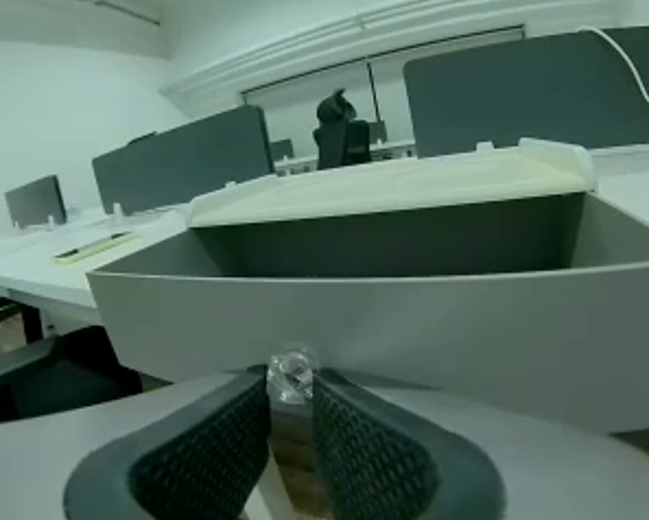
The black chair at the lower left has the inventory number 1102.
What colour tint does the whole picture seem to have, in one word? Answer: Green
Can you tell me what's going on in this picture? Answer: A gripper with dark textured fingers holds the clear knob of an open grey drawer in a white office with desks and dark partitions.
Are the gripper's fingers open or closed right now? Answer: They are mostly closed, with their tips pinched around a small clear object.
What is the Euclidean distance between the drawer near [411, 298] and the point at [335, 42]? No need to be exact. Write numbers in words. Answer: Four hundred two centimetres.
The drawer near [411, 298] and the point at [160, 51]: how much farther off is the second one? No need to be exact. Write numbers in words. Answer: Three hundred forty centimetres.
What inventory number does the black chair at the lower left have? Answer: Its inventory number is 1102.
